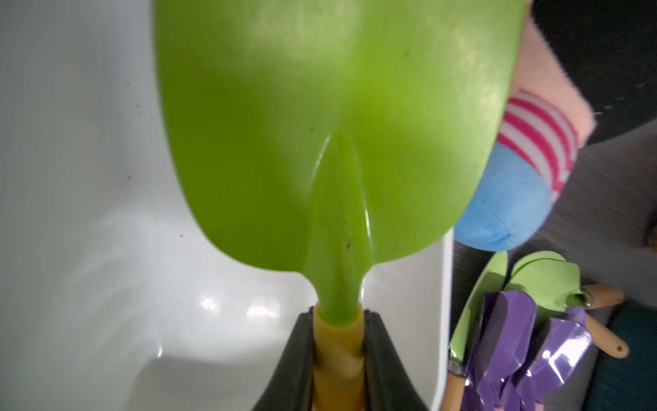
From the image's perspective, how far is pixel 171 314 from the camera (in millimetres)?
128

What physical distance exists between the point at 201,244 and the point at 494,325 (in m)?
0.22

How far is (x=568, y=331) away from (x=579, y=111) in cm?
23.1

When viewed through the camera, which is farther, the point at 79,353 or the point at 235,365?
the point at 235,365

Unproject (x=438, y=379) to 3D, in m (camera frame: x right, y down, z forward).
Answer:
(0.050, 0.082, 0.110)

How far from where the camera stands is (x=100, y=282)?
4.32 inches

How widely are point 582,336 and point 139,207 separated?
388mm

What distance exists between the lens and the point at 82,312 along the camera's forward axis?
4.12 inches

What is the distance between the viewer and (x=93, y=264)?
0.352 feet

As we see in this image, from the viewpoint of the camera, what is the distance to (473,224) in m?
0.12

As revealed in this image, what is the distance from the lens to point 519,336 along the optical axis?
0.21 m

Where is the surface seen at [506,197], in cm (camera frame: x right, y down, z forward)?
(8.3, 0.0, 11.1)

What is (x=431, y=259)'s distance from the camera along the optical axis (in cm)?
10.6

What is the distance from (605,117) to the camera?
116 mm

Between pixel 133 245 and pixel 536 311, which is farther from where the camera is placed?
pixel 536 311

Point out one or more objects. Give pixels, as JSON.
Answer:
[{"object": "green shovel", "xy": [334, 124]}]

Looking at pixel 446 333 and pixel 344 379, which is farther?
pixel 446 333

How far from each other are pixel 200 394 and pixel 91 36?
17.9 cm
